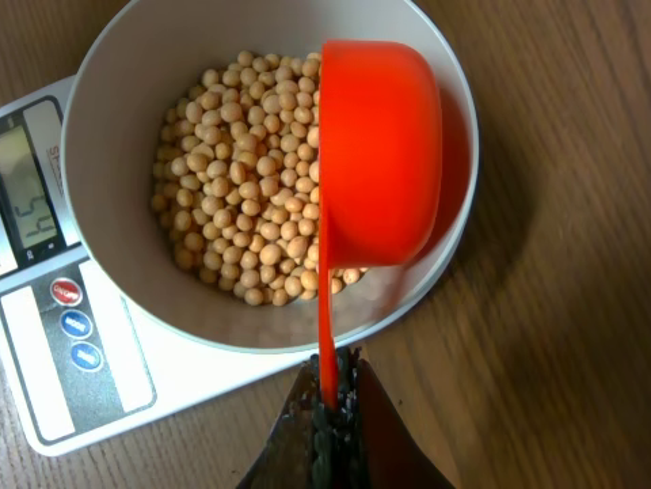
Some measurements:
**Question:** i need the depth for the orange scoop at 380,151
Give it in centimeters. Just the number.
**Answer:** 11.0

**Question:** Depth difference? the scale at 71,355 vs. the white bowl at 117,87. Give it in centimeters. Just the number.
**Answer:** 4.6

**Question:** Depth estimate for the spot at 50,277, please. Give it in centimeters. Just the number.
**Answer:** 18.7

**Question:** So which is further, the spot at 415,167 or the spot at 69,222?
**Answer:** spot at 69,222

**Question:** From the camera, how far is the spot at 11,353? Give it in centimeters. Just the number.
**Answer:** 18.6

